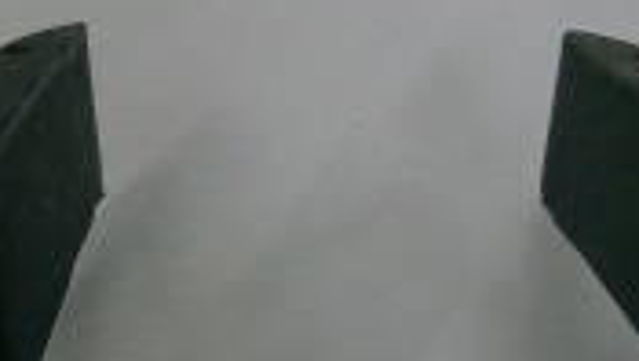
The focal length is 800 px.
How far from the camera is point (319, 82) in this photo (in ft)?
0.425

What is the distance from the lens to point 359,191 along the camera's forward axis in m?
0.122

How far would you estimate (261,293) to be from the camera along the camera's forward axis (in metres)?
0.115

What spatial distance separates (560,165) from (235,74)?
0.053 metres

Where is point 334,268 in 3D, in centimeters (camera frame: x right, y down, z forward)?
(0.2, 1.2, 11.7)

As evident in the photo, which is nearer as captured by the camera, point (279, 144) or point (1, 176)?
point (1, 176)

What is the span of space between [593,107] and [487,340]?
0.037m

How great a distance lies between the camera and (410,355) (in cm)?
11.3

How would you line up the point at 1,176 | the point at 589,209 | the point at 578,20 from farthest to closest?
the point at 578,20, the point at 589,209, the point at 1,176

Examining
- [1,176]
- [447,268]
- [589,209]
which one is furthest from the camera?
[447,268]

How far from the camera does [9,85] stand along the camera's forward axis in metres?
0.082

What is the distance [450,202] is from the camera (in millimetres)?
123

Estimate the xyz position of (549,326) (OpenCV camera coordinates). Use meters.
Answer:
(0.032, 0.020, 0.116)

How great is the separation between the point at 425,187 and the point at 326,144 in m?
0.017

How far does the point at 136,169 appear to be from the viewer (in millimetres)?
121

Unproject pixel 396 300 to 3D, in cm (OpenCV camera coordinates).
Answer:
(1.1, 1.7, 11.6)

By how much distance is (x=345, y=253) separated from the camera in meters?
0.118

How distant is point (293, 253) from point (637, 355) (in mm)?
50

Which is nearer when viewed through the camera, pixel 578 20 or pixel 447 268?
pixel 447 268

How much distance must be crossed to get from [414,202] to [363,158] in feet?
0.034

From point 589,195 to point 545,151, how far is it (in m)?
0.024

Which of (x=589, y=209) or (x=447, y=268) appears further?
(x=447, y=268)

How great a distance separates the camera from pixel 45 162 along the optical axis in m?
0.083
